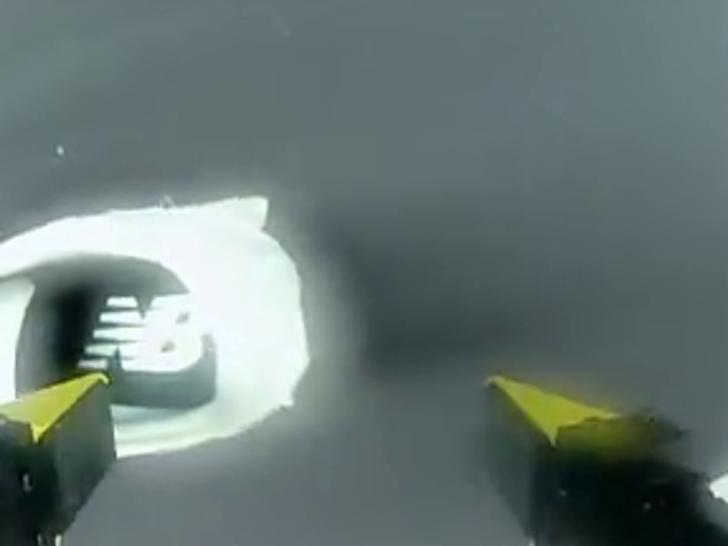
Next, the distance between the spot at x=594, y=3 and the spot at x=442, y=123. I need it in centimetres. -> 11.2 cm
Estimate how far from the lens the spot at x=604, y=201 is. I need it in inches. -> 9.7 in
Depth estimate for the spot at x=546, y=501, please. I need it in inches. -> 3.3 in
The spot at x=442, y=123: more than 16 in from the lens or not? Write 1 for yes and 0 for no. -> 0
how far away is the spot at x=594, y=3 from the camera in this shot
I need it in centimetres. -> 23.8 cm
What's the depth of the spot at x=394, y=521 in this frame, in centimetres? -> 25.3 cm
